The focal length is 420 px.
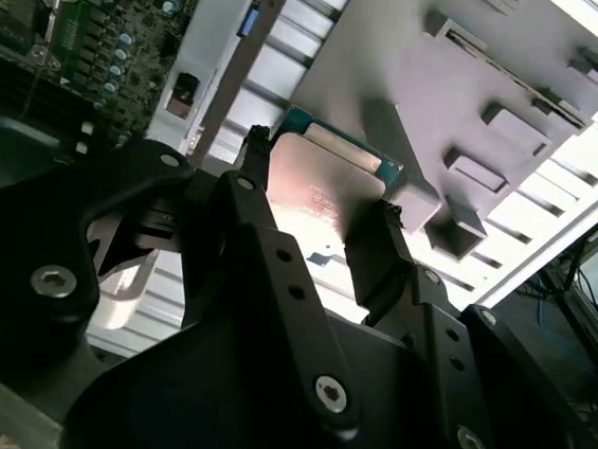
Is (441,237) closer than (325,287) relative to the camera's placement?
Yes

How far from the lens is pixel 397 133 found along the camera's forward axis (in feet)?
0.957

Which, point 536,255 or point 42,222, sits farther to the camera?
point 536,255

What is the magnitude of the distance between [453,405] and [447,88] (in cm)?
31.0

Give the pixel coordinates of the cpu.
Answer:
(318,181)

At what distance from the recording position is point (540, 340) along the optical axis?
172.9 cm

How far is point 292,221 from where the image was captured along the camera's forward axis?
153 millimetres

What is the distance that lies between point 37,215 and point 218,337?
0.039 metres

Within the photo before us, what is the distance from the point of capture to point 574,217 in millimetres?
412

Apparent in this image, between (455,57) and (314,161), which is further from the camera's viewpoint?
(455,57)

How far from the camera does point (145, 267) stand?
0.277m

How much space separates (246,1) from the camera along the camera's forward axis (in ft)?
0.504

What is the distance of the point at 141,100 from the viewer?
0.329 m

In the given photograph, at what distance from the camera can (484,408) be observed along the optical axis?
0.254ft

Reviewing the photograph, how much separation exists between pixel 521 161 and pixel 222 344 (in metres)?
0.372

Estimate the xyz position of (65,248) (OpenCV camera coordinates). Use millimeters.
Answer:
(-39, 4, 69)

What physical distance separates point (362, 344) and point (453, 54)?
30.0 centimetres

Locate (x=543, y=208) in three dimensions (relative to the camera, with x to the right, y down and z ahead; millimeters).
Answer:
(236, -16, 410)
